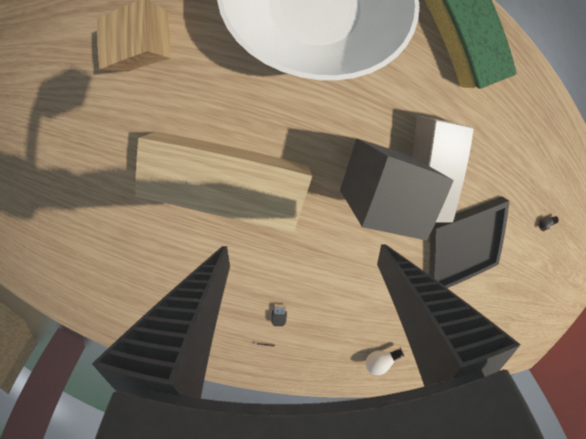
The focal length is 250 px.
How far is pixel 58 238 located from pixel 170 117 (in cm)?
22.0

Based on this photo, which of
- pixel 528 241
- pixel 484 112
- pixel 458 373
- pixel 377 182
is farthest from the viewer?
pixel 528 241

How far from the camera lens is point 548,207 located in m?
0.23

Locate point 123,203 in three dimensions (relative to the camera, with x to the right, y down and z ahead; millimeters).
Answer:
(-161, -15, 204)

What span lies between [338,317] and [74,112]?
1.170 ft

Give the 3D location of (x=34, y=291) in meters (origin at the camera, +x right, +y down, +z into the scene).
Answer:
(-0.437, 0.121, 0.258)

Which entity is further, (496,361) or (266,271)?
(266,271)

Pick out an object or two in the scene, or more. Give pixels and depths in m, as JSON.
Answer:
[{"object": "block", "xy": [394, 190], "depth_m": 0.143}, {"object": "sponge", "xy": [473, 41], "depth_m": 0.127}, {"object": "plug", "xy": [278, 315], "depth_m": 0.263}, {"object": "cube", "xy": [133, 37], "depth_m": 0.110}, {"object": "bulb", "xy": [382, 360], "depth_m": 0.298}, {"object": "tray", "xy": [468, 242], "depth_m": 0.242}]

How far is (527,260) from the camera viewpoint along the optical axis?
0.899ft

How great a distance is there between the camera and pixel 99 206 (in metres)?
0.20

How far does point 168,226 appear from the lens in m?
0.22

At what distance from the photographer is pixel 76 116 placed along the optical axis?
16.1 cm

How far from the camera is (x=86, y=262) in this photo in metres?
0.23

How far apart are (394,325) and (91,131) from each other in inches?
16.02

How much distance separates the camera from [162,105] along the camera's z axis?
0.17 meters

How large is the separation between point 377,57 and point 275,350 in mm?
339

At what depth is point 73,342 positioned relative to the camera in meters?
1.33

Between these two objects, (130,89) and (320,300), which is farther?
(320,300)
